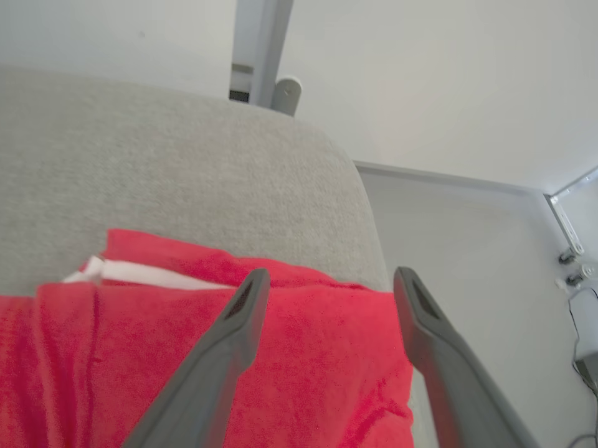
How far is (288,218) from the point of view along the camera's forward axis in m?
0.283

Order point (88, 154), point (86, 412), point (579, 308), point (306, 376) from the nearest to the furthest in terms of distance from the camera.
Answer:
point (86, 412) → point (306, 376) → point (88, 154) → point (579, 308)

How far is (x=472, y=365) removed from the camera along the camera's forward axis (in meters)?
0.062

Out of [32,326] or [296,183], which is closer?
[32,326]

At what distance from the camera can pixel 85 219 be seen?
0.729 feet

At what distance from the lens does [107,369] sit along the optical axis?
0.488 feet

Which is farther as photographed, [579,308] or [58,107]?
[579,308]

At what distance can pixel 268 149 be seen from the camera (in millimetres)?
316

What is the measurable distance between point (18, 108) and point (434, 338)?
33.9 centimetres

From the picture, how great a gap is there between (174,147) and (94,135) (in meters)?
0.061

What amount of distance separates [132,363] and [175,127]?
215mm

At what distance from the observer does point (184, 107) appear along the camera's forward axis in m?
0.292

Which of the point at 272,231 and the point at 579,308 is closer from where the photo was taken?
the point at 272,231

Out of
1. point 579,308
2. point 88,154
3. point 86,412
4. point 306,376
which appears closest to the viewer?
point 86,412

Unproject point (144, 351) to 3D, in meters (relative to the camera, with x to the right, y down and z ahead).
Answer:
(-0.077, 0.064, 0.158)

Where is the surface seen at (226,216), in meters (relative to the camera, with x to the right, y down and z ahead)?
(-0.061, -0.006, 0.262)

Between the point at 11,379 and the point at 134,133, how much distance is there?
0.208m

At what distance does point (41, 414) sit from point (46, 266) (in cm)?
9.9

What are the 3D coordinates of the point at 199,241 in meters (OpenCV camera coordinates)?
(-0.075, 0.014, 0.240)

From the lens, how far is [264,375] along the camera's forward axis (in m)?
0.179

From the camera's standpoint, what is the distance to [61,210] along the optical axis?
8.67 inches

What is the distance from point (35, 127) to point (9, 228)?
0.313 ft

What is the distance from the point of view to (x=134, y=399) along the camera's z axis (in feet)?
0.483
